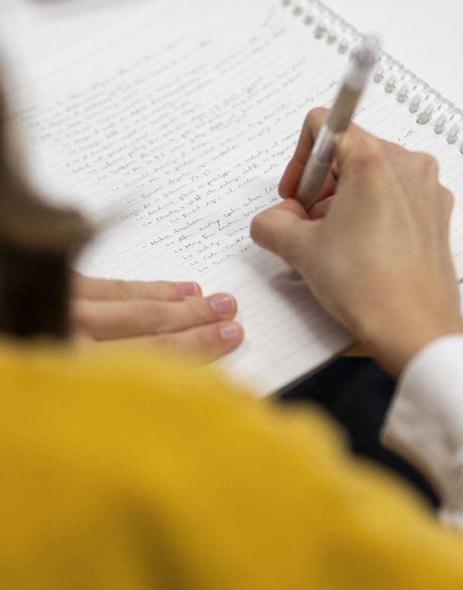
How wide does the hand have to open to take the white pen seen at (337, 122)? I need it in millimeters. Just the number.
12

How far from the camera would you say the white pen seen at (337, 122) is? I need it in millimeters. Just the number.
501

